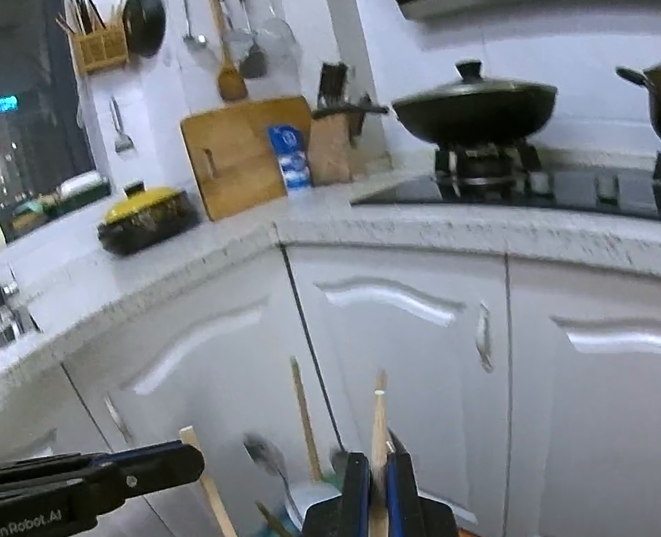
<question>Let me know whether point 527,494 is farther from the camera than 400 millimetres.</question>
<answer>Yes</answer>
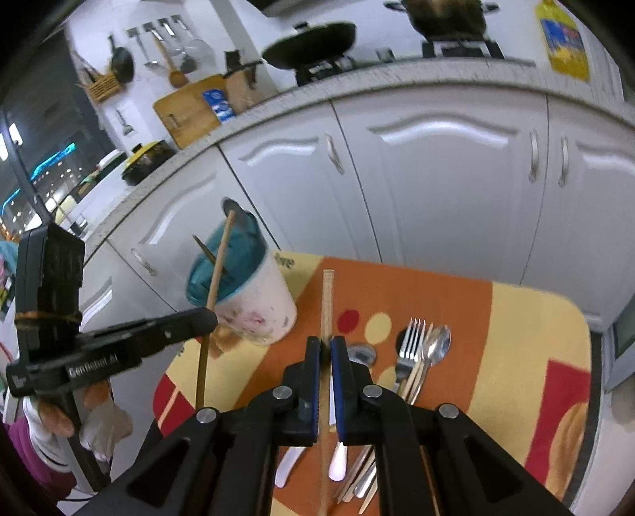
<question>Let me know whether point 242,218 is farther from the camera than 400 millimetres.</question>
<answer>No</answer>
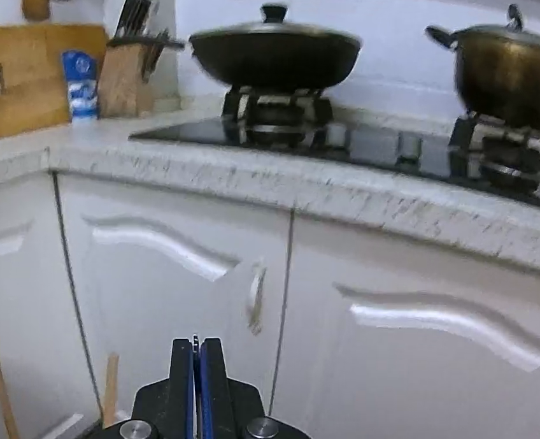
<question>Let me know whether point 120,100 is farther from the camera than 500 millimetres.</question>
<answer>Yes</answer>
